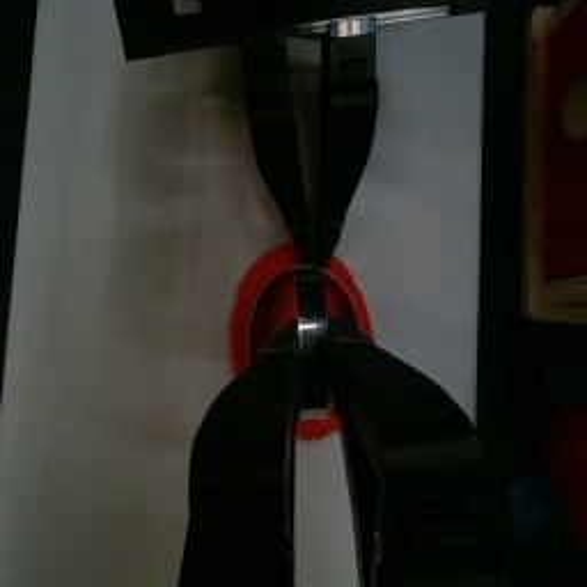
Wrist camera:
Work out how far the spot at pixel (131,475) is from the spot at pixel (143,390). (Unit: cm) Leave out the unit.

3.6

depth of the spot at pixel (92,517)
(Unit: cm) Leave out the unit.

19.7

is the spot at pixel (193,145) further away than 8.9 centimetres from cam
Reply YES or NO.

YES

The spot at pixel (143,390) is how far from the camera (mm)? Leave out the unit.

203

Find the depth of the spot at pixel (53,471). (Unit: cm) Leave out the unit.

19.7

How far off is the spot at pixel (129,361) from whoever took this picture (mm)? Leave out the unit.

204

